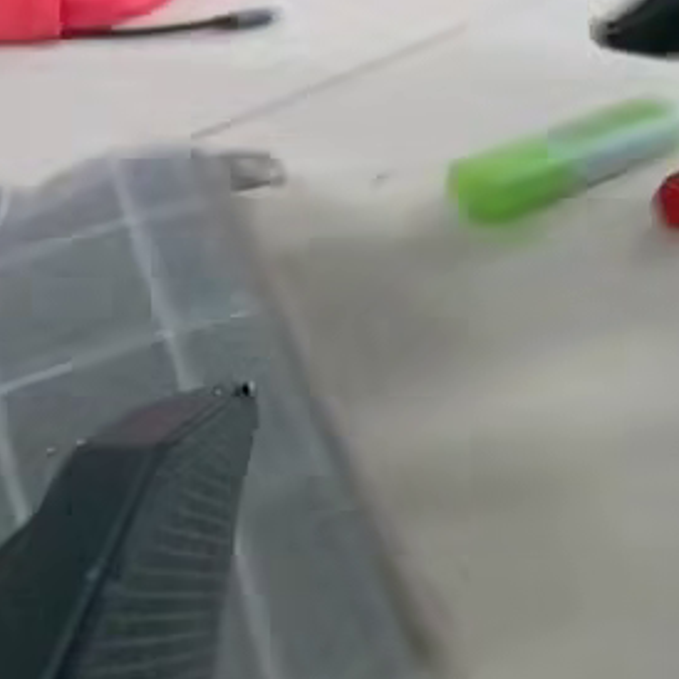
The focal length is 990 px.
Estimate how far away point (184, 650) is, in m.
0.08
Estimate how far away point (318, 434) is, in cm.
20.2
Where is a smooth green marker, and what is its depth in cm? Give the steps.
Pixel: (509, 182)
Opposite edges: (562, 128), (583, 187)
Size in the image = √((583 − 562)² + (187 − 128)²) = 63 px
Physical size ≈ 2.2 cm
Depth = focal length × physical size / size in the image = 990 × 2.2 / 63 = 34.6 cm
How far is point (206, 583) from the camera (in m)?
0.09
